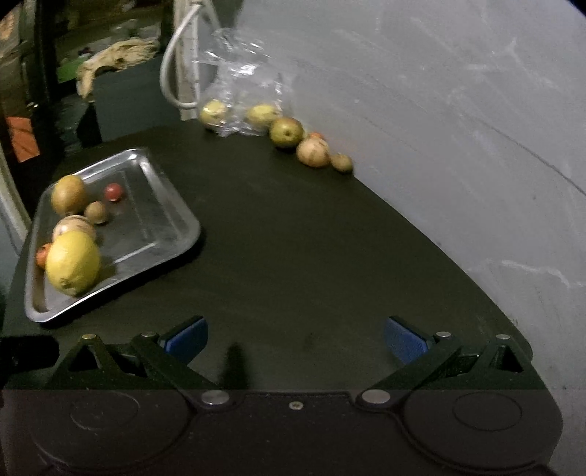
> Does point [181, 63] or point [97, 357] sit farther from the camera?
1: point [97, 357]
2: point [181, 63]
2
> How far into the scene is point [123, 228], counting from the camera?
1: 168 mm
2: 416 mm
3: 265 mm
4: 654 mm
3
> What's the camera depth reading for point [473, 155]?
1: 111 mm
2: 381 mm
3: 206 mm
3
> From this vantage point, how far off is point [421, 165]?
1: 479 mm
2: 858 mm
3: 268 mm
3
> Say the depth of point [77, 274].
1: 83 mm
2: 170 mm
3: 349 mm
2
